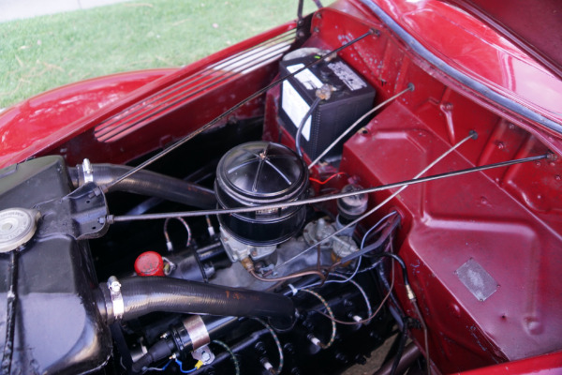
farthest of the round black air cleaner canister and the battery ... the battery
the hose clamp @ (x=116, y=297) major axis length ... 64 millimeters
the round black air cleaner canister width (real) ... 177 millimeters
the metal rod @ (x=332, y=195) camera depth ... 947 millimeters
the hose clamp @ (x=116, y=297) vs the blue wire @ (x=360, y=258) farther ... the blue wire
